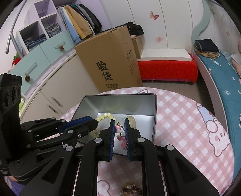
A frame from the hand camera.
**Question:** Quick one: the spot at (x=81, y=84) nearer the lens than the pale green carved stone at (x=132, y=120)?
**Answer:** Nope

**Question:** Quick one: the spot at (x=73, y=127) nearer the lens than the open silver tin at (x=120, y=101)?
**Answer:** Yep

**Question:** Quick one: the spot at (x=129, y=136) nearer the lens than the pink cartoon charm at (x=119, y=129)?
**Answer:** Yep

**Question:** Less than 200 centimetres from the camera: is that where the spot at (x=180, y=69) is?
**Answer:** Yep

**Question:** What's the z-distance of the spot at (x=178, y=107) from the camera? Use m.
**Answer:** 0.173 metres

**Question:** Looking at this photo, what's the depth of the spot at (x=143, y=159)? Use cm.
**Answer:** 6.0 centimetres

